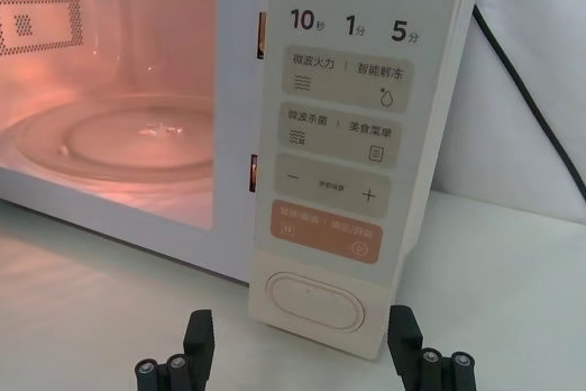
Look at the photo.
[request] From the image, estimate how long the button at (x=314, y=302) really is.
[reply] About 5.8 centimetres
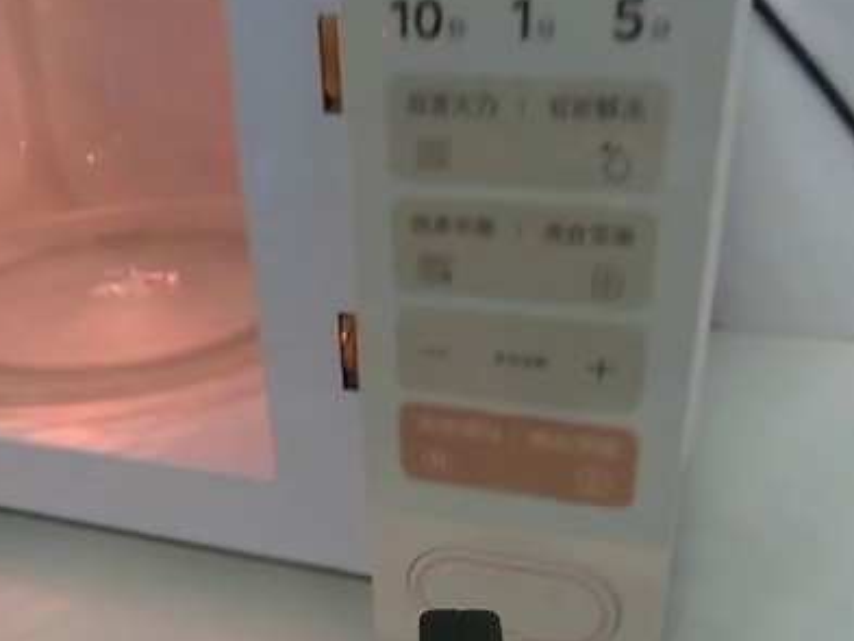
[request] From the image, estimate how long the orange-red key at (x=518, y=455) really is.
[reply] About 5.9 centimetres
